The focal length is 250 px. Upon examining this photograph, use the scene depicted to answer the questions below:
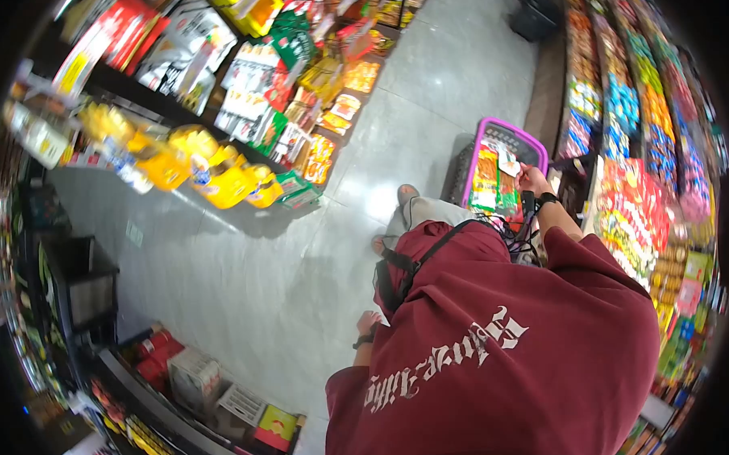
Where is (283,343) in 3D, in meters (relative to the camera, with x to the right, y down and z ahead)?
(-0.541, 0.778, 1.460)

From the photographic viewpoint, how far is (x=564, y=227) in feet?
1.25

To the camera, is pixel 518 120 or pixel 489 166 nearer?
pixel 489 166

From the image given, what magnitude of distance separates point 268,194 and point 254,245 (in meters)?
0.98

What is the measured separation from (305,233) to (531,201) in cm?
120.6

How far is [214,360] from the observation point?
138.4 centimetres

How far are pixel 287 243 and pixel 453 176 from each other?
1035 millimetres

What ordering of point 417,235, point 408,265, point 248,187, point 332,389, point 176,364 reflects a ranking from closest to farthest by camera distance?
point 248,187 < point 332,389 < point 408,265 < point 417,235 < point 176,364

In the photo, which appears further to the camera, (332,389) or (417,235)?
(417,235)

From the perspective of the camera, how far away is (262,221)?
1414 millimetres

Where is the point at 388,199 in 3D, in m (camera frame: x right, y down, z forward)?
(0.137, -0.157, 1.392)

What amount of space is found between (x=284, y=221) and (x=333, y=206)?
0.30 meters

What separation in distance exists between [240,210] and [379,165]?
891 mm

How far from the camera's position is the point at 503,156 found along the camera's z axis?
1073 mm

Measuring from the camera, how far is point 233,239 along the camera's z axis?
56.01 inches

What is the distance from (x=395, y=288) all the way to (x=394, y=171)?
0.97m

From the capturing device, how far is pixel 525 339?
180mm

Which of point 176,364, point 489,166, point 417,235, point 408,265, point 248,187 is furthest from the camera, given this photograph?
point 176,364

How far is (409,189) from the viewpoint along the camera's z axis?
1.35 m

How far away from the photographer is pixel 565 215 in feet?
1.27

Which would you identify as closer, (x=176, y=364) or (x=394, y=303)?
(x=394, y=303)

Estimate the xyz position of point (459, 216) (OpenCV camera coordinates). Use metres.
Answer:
(0.228, -0.028, 0.563)

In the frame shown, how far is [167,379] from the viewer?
41.45 inches
